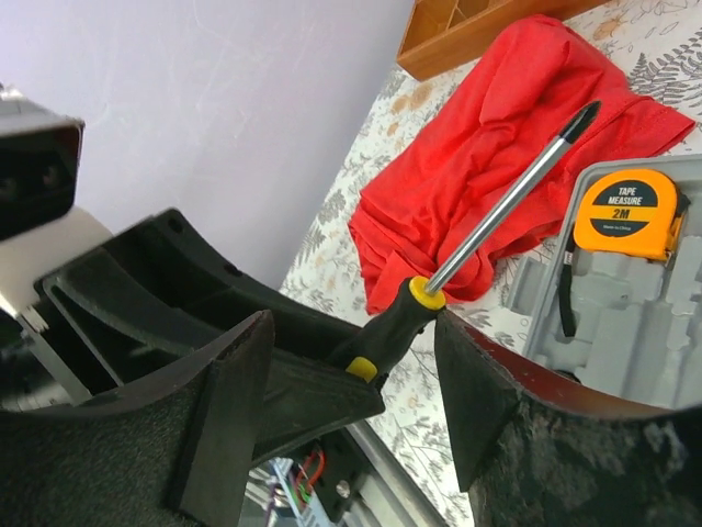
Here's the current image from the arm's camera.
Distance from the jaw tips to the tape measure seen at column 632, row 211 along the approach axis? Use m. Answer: 0.122 metres.
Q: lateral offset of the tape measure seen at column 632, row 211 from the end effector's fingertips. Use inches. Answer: Right: 7.0 inches.
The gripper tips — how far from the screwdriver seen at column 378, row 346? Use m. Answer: 0.015 metres.
